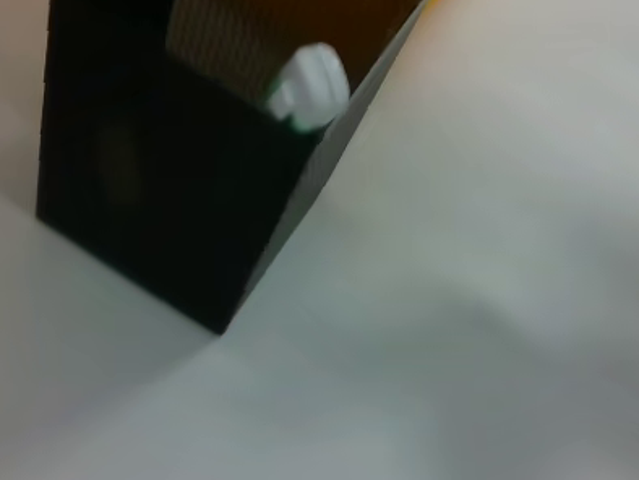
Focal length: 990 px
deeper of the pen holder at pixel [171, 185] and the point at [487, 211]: the point at [487, 211]
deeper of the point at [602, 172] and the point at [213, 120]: the point at [602, 172]
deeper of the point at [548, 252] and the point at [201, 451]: the point at [548, 252]
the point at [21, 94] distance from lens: 14.1in
